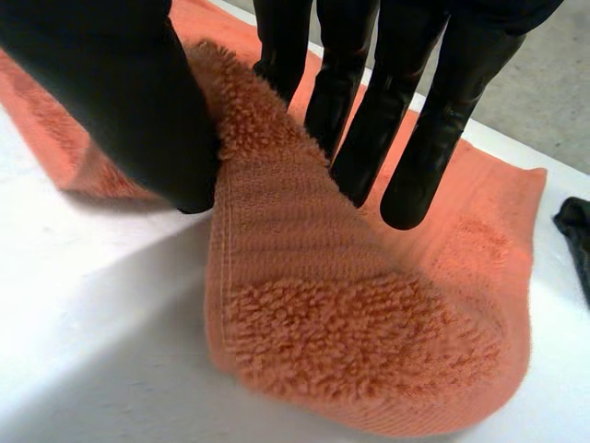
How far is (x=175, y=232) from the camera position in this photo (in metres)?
0.130

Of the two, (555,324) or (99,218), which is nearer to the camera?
(99,218)

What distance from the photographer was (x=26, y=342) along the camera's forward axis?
8.9cm

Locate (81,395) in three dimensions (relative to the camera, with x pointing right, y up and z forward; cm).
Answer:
(-5.0, -4.2, 8.6)

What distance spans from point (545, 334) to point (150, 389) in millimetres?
165

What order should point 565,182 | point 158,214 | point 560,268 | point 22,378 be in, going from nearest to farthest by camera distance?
point 22,378 < point 158,214 < point 560,268 < point 565,182

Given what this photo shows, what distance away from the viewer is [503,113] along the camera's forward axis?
0.531 meters

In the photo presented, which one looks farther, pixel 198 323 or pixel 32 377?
pixel 198 323

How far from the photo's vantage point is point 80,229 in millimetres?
119

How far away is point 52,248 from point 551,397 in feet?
0.592

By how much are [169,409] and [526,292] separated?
6.97 inches

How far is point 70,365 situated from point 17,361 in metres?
0.011

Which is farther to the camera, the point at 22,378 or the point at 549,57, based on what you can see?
the point at 549,57

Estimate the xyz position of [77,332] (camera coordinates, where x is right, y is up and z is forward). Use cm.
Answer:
(-5.7, -3.0, 9.5)

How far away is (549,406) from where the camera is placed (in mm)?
129

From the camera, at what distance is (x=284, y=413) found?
97 mm

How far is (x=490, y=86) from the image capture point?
1.725ft

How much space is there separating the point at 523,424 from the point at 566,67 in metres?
0.531

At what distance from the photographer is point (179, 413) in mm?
88

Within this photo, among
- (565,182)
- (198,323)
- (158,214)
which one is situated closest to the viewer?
(198,323)

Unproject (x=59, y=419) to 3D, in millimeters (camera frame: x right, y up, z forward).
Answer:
(-53, -46, 82)

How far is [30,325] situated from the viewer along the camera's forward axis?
0.304ft
